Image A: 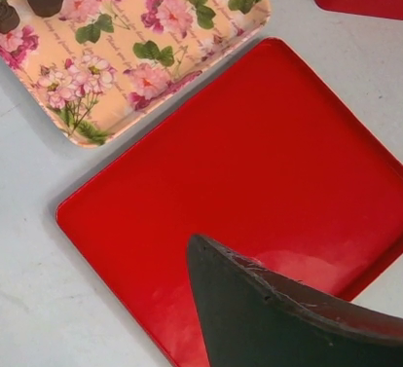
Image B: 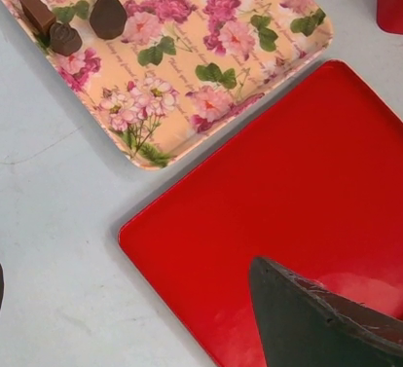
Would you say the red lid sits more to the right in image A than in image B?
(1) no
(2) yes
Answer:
(1)
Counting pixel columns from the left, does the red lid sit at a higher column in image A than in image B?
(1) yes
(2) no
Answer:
(2)
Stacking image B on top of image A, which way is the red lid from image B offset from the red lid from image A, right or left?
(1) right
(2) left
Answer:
(1)
